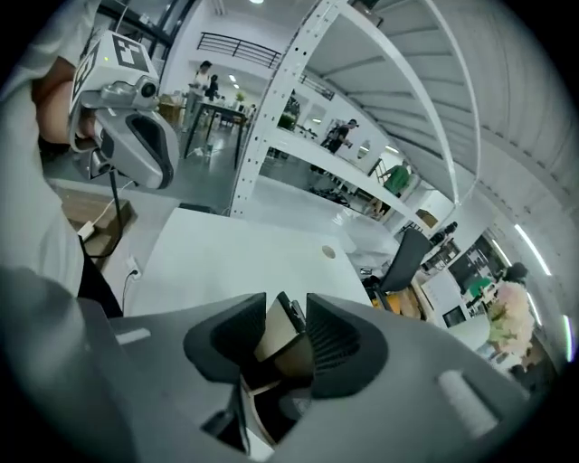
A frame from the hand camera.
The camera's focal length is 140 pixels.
Depth comparison of the spot at (x=327, y=193) and the spot at (x=387, y=250): the farther is the spot at (x=327, y=193).
The scene depth at the spot at (x=373, y=162) is 313.8 centimeters.
The spot at (x=368, y=300) appears at a camera distance of 38.0 centimeters.
